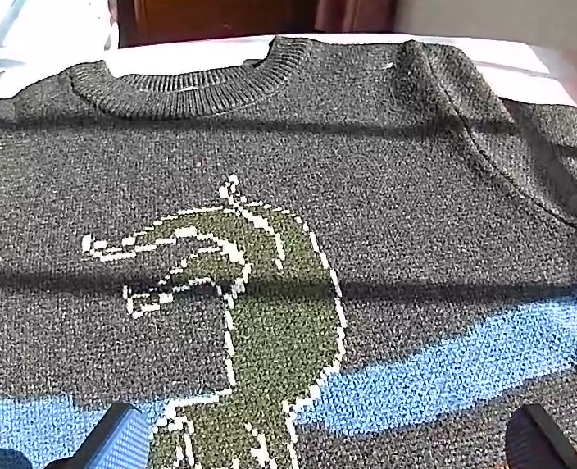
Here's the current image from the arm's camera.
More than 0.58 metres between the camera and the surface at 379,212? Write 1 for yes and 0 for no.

0

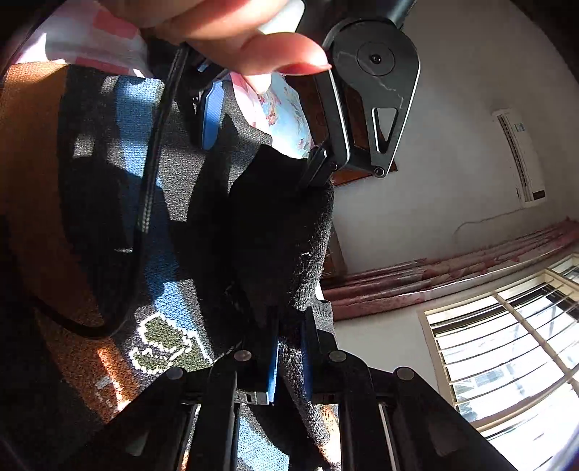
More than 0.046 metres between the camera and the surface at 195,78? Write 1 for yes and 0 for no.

1

